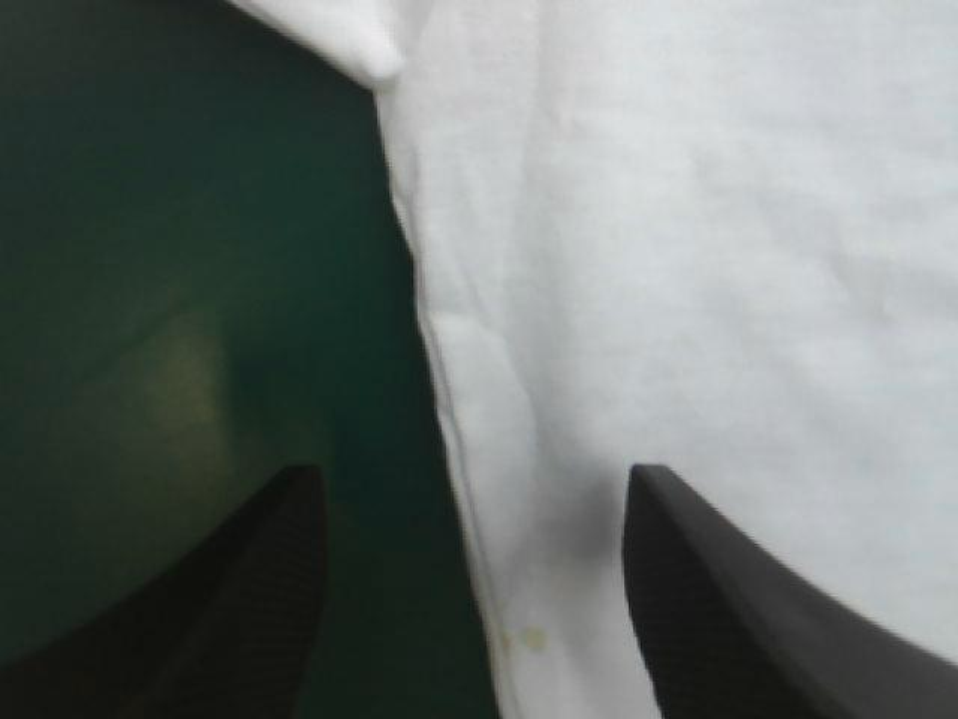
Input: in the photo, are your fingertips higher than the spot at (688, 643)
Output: Yep.
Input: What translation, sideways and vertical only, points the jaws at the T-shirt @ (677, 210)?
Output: Right 3.4 cm and up 4.4 cm.
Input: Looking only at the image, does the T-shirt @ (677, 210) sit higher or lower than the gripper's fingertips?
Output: Higher.
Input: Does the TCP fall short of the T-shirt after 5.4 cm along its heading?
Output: Nope.
